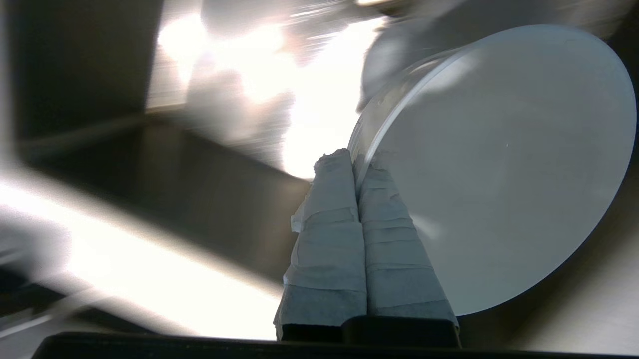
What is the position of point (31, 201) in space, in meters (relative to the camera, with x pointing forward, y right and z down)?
(0.293, -0.268, 0.019)

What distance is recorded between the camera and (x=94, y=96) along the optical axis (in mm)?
359

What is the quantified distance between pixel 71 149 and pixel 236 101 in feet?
0.657

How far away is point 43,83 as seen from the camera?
0.995ft

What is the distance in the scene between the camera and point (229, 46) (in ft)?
1.399

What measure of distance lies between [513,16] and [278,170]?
34.7 cm

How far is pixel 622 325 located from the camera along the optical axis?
0.249m

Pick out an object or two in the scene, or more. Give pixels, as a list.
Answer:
- white bowl (499,169)

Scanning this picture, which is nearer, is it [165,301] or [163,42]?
[165,301]

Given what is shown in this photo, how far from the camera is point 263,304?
289 millimetres

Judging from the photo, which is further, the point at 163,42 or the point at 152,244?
the point at 163,42

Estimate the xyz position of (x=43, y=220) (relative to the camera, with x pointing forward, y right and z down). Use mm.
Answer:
(297, -260, 37)

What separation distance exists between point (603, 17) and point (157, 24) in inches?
19.75

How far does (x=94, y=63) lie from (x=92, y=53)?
0.010 m

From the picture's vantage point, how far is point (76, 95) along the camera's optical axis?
338mm

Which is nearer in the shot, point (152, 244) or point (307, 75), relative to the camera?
point (152, 244)

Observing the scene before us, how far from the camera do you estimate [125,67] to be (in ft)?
1.260

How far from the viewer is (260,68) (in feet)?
1.412
